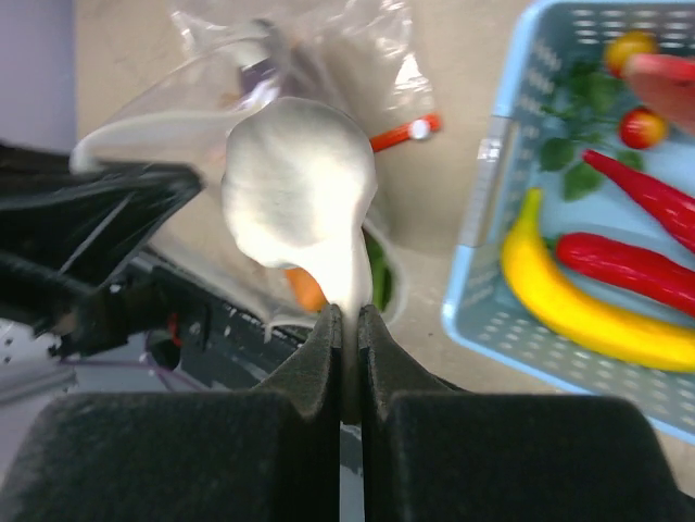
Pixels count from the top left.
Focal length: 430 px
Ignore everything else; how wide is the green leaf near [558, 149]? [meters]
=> 0.02 m
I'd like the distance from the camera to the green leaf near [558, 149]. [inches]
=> 12 in
